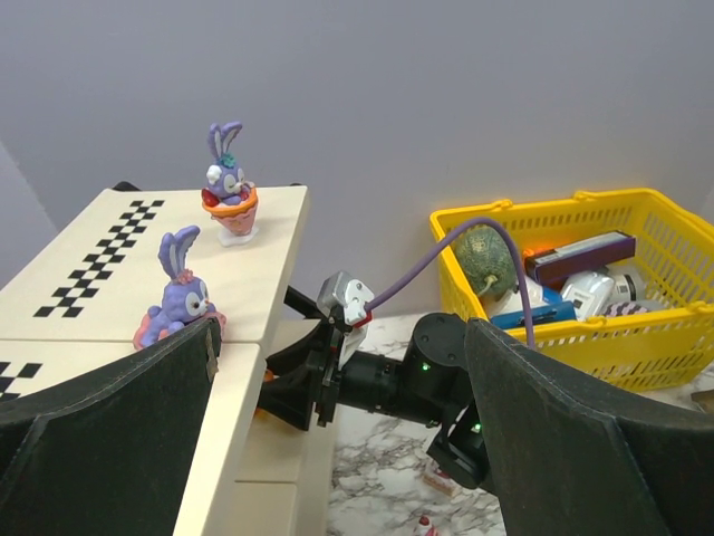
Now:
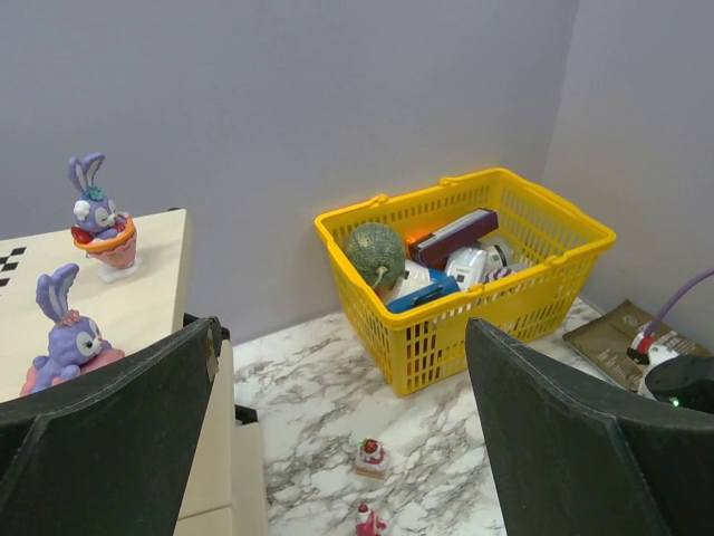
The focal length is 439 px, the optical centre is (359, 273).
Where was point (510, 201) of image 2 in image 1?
[655, 228]
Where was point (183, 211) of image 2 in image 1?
[304, 188]
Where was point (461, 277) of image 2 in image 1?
[578, 303]
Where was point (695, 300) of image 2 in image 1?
out of view
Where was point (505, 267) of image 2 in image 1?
[634, 302]
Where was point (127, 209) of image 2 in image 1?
[253, 179]
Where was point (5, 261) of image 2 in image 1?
[145, 210]
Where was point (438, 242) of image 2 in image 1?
[560, 261]
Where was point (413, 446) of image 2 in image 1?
hidden
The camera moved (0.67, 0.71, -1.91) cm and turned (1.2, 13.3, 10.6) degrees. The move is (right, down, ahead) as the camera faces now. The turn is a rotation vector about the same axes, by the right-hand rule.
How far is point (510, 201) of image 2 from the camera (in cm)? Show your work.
Match in image 1: (655, 228)
Lens distortion: small
Corrected for the turn = (655, 228) rotated by (-1.2, -13.3, -10.6) degrees = (514, 203)
Parallax in x = 514 − 510 = 4 px, too small to triangulate
Depth ≈ 94.3 cm
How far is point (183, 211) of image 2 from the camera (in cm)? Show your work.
Match in image 1: (304, 188)
Lens distortion: small
Corrected for the turn = (304, 188) rotated by (-1.2, -13.3, -10.6) degrees = (181, 214)
Parallax in y = 214 − 211 = 3 px, too small to triangulate
Depth ≈ 48.1 cm
